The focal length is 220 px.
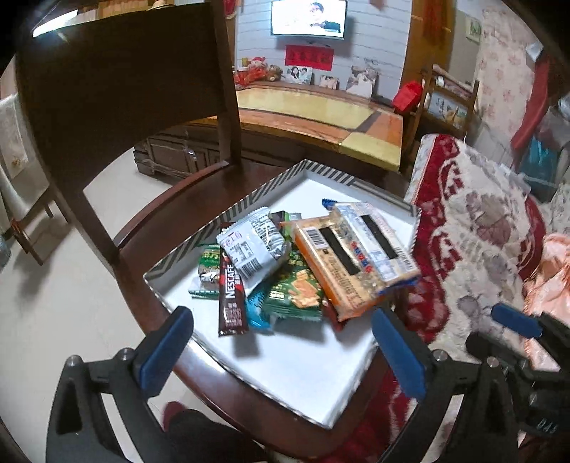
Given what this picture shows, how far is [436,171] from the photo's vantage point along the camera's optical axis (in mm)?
423

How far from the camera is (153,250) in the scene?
27.4 cm

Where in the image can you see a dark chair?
(118,82)

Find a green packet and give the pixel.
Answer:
[296, 289]

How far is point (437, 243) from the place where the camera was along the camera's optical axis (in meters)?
0.320

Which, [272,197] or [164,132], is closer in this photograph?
[272,197]

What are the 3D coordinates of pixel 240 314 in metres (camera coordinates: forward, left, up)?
(0.181, 0.036, -0.061)

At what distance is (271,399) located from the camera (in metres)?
0.159

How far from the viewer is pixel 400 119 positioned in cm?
91.0

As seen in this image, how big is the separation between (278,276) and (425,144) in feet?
2.341

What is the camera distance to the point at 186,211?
0.335m

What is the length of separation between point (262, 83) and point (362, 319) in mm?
2097

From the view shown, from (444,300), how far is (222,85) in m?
0.513

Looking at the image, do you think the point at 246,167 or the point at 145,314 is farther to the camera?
the point at 246,167

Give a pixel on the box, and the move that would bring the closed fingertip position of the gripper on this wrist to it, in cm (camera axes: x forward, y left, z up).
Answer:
(356, 385), offset (0.8, -5.9, -7.5)

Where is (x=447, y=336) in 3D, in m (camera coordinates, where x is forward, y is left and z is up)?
(0.205, -0.216, -0.119)

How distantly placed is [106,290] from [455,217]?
1248 millimetres

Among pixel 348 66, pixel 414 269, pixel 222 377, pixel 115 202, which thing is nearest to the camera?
pixel 222 377

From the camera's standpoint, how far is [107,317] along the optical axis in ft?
2.086

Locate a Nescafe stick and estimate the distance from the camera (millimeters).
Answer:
[232, 292], 195 millimeters

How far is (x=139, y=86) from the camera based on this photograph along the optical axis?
194mm

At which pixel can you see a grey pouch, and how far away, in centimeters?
(253,246), 20.3 centimeters
